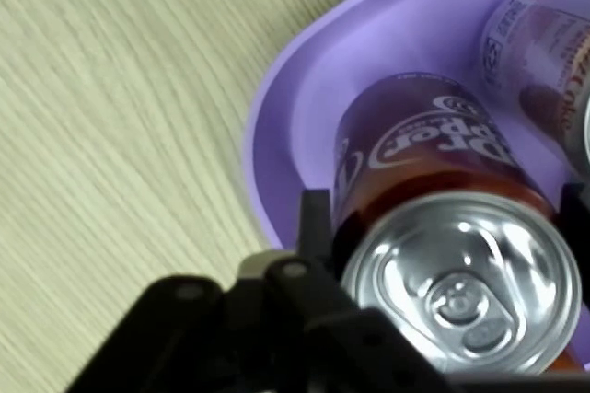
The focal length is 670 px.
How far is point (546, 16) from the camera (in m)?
0.21
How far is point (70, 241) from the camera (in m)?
0.30
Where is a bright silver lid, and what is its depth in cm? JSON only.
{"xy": [463, 264], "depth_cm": 14.6}
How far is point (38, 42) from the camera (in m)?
0.27
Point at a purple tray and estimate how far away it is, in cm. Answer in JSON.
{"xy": [406, 25], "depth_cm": 26.3}
